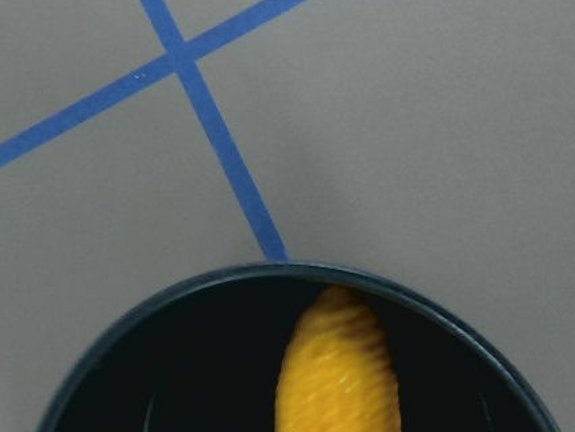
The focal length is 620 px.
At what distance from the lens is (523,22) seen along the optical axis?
0.27m

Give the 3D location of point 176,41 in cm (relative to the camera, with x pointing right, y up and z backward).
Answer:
(-5.2, 8.1, -28.6)

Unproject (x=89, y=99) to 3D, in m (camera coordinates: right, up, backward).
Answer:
(-0.093, 0.055, -0.291)

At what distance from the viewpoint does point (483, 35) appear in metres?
0.27

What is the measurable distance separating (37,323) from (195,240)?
85mm

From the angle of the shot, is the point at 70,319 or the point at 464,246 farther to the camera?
the point at 70,319

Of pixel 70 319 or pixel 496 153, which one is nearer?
pixel 496 153

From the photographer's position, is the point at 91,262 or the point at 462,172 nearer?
the point at 462,172

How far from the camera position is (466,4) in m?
0.27

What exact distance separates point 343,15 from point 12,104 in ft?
0.53

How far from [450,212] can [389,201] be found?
26mm

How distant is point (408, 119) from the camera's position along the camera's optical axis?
272 mm

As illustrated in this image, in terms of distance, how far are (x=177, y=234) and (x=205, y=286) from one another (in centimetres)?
9.1

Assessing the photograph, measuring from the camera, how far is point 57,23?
294 millimetres

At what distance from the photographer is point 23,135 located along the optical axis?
0.29 m

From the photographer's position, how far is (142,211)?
0.939 ft

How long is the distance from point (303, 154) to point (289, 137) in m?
0.01

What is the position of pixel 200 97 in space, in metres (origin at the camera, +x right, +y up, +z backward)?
(-0.040, 0.054, -0.284)

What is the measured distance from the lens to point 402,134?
27.2 centimetres

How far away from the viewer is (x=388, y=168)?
27.2 cm
